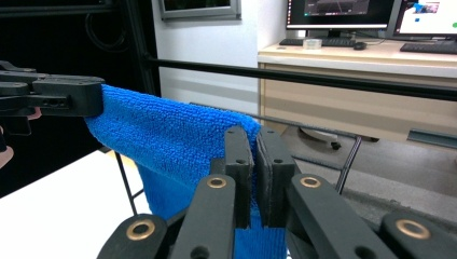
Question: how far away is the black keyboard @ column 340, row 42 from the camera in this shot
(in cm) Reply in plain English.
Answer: The black keyboard @ column 340, row 42 sits 140.0 centimetres from the camera.

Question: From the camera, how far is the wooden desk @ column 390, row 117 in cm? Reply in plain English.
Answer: The wooden desk @ column 390, row 117 is at a depth of 117.4 centimetres.

